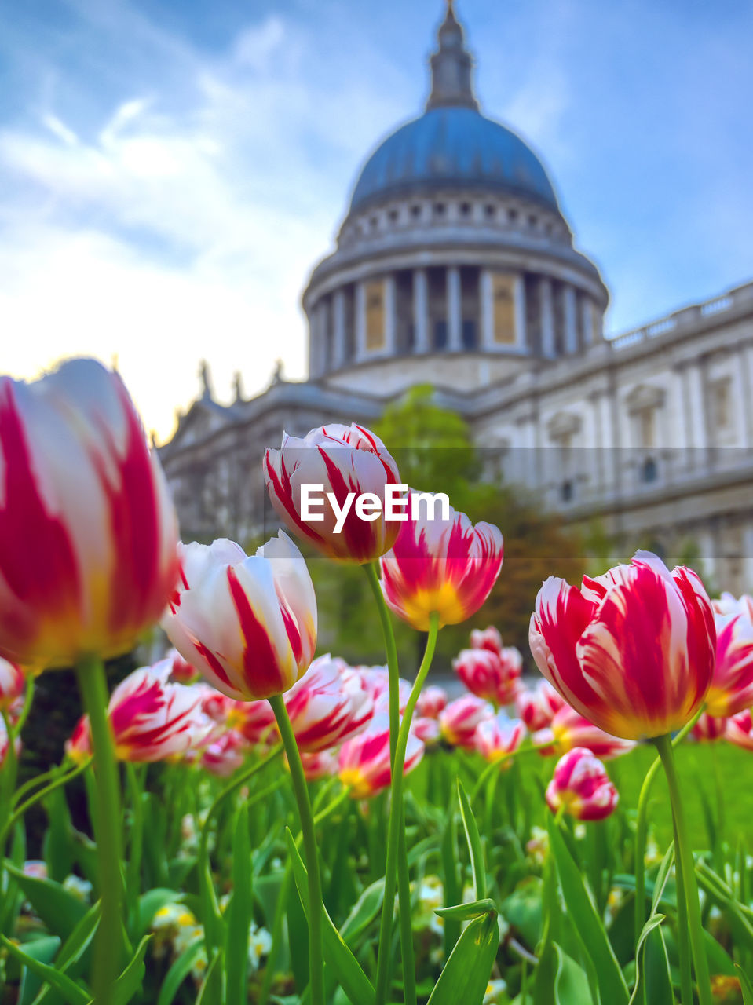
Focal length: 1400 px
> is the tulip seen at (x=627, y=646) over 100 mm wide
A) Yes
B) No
B
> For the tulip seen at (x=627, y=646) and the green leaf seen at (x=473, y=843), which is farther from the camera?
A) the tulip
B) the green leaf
B
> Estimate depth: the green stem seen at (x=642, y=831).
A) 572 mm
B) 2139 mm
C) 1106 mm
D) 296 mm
A
